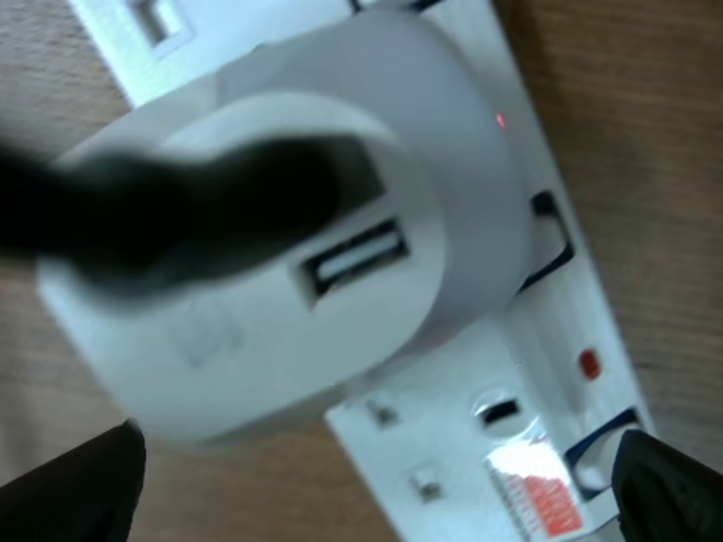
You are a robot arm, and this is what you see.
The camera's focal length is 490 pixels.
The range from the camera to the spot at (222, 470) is 0.150 m.
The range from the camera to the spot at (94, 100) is 0.116 m.
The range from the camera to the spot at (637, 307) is 0.119 m.
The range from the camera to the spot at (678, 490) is 0.072 m.
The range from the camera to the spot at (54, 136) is 0.120 m.
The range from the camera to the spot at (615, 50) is 0.100 m.
